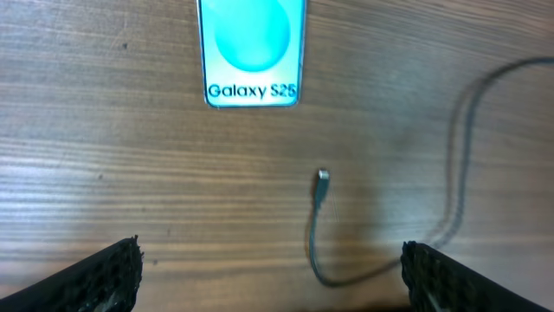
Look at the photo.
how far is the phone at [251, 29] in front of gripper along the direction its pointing Roughly 13.4 centimeters.
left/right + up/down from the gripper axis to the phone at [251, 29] Left by 1.7 centimeters, then up by 6.7 centimeters.
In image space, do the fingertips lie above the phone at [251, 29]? No.
